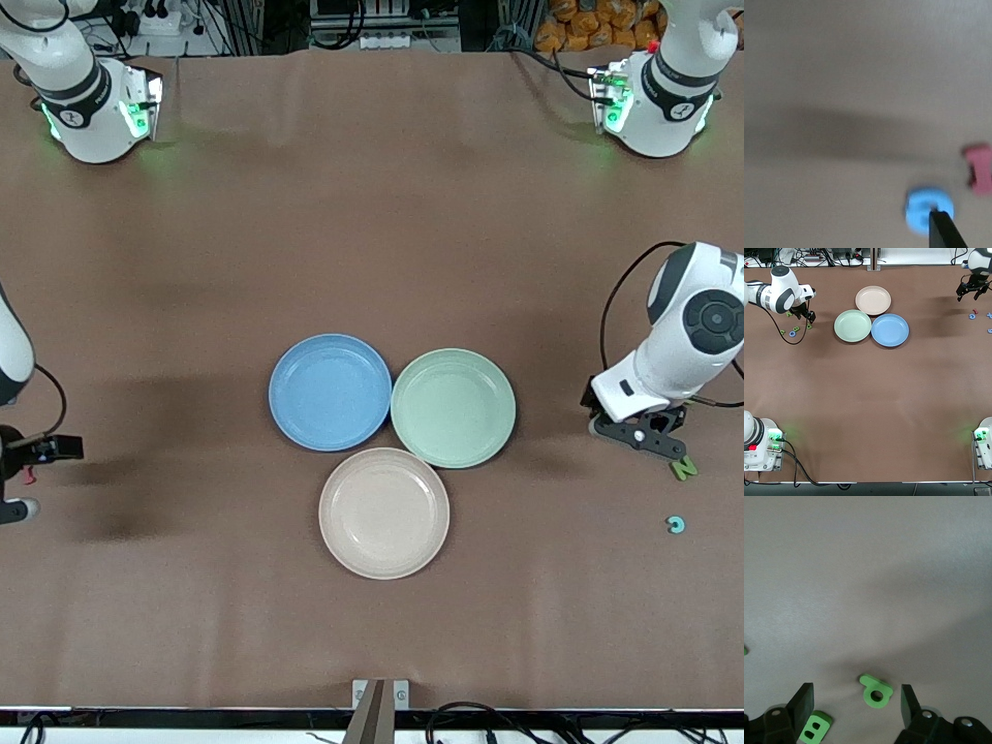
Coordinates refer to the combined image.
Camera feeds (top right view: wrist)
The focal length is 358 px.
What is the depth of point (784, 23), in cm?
21.6
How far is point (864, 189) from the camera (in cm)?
24.8
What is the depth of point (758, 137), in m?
0.241
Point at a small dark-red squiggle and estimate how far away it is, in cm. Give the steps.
Pixel: (981, 168)
Opposite edges: (976, 144), (986, 194)
Apparent span = sqrt((986 - 976)^2 + (194 - 144)^2) = 51 px
Real span: about 3.4 cm
Depth = focal length * real span / apparent span = 358 * 3.4 / 51 = 23.9 cm
